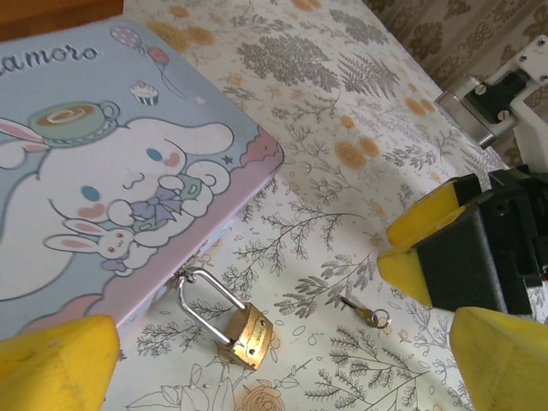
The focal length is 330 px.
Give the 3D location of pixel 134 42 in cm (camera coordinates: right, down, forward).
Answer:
(-8.1, -9.3, 18.7)

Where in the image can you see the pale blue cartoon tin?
(112,163)

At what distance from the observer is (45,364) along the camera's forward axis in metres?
0.07

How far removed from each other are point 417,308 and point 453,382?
0.06m

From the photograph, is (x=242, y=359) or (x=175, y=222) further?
(x=242, y=359)

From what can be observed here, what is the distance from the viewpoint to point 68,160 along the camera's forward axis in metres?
0.14

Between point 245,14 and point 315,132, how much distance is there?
0.643 ft

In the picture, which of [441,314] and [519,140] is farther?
[441,314]

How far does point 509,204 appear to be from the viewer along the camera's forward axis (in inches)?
6.50

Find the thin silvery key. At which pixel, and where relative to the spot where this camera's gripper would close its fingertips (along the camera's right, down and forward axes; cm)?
[364, 312], offset (6.5, 4.8, 16.1)

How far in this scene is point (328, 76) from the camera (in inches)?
16.89

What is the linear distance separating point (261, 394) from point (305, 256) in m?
0.10

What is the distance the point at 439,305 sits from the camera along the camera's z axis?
184 millimetres

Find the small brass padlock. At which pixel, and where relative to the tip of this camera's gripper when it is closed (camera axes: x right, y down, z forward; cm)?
[244, 335], offset (-2.0, 3.7, 9.0)

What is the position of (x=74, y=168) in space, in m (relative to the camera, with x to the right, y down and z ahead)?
(-0.082, -0.015, 0.135)

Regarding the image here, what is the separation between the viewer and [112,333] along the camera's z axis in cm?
9.2

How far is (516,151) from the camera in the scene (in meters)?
0.58

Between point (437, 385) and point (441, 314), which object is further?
point (441, 314)

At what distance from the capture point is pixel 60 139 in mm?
138

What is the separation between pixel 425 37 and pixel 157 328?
2.310 feet
